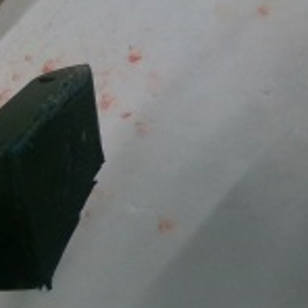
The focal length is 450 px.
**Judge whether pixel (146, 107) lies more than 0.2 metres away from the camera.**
No

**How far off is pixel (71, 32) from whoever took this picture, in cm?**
17.0 centimetres

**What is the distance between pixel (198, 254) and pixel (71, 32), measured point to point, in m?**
0.094 metres

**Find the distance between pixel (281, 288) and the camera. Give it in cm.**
11.4 centimetres

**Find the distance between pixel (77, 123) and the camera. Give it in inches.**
3.9 inches

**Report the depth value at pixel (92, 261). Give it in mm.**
136 millimetres

